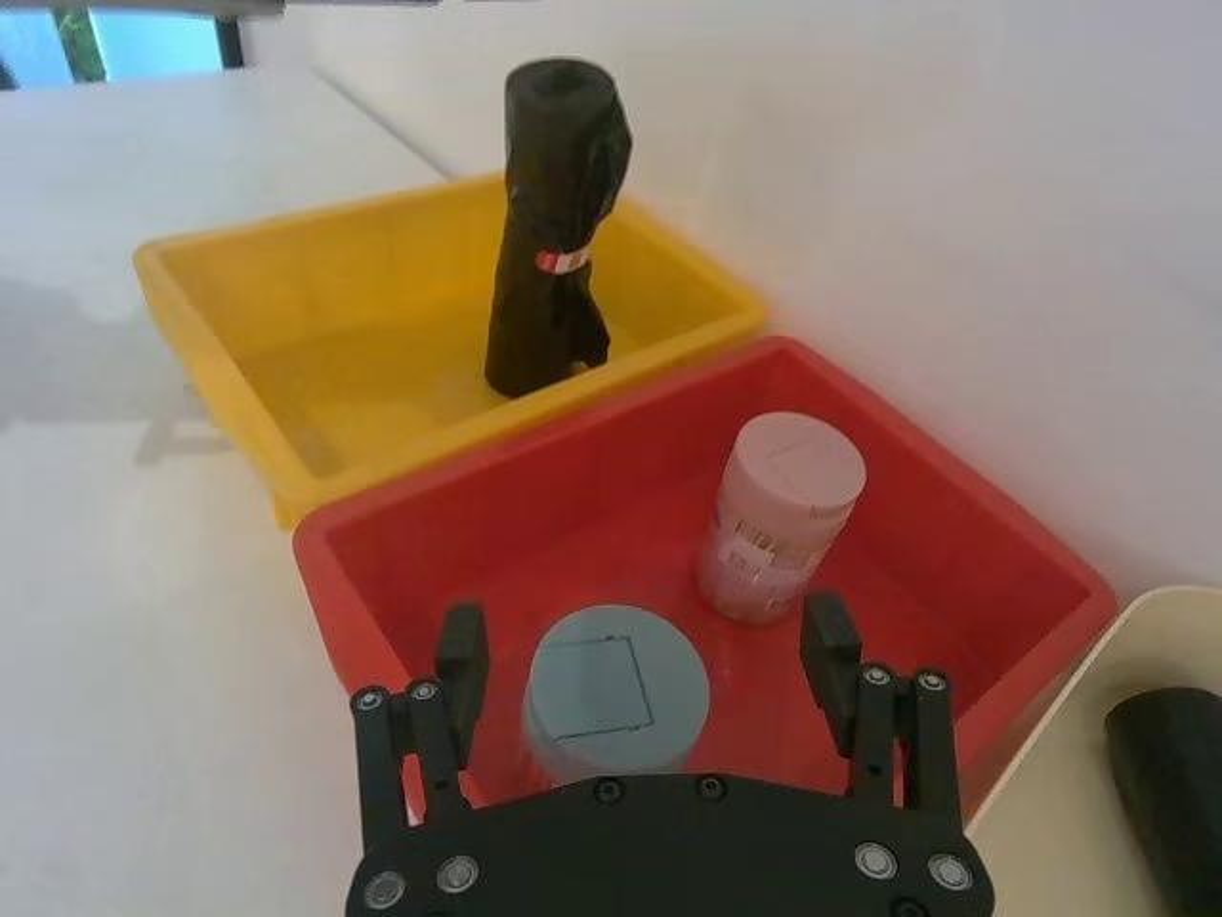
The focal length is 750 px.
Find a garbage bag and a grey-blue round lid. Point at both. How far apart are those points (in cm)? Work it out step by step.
Garbage bag: at (566, 125), depth ≈ 28.5 cm
Grey-blue round lid: at (617, 692), depth ≈ 19.9 cm
Gap across the image ≈ 19.0 cm
Depth gap = 28.5 − 19.9 = 8.6 cm
Distance = √(gap across the image² + depth gap²) = √(19.0² + 8.6²) = 20.9 cm
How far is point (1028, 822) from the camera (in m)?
0.28
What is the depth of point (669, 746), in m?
0.19
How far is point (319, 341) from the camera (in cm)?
39.9
